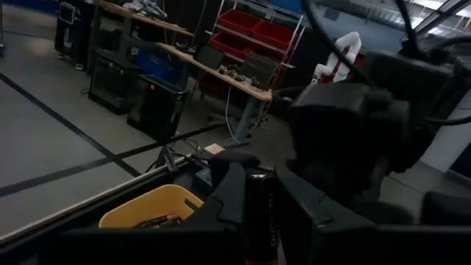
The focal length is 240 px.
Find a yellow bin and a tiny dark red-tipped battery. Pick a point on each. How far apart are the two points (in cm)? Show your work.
Yellow bin: at (160, 202), depth ≈ 39.7 cm
Tiny dark red-tipped battery: at (260, 183), depth ≈ 9.4 cm
Difference in the image plane ≈ 16.6 cm
Depth difference = 39.7 - 9.4 = 30.3 cm
Distance = √(difference in the image plane² + depth difference²) = √(16.6² + 30.3²) = 34.5 cm
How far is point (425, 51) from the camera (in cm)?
18.7
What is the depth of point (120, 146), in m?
2.078
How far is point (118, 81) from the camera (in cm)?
250.6
